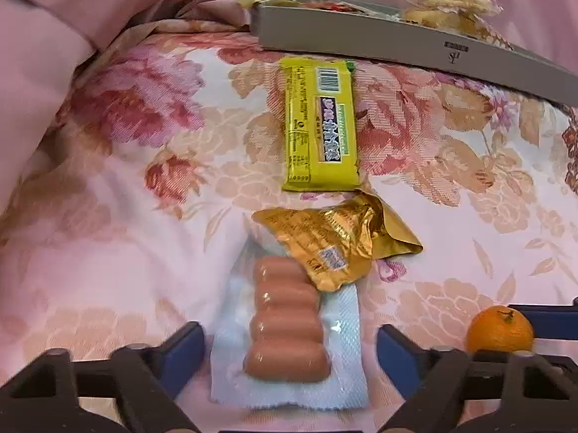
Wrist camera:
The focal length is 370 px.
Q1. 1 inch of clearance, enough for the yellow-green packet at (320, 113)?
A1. No

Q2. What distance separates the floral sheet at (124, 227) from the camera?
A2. 21 centimeters

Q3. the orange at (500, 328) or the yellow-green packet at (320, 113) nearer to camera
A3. The orange

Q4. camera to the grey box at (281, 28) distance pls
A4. 25 centimeters

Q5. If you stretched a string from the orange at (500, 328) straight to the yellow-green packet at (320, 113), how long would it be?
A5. 18 centimeters

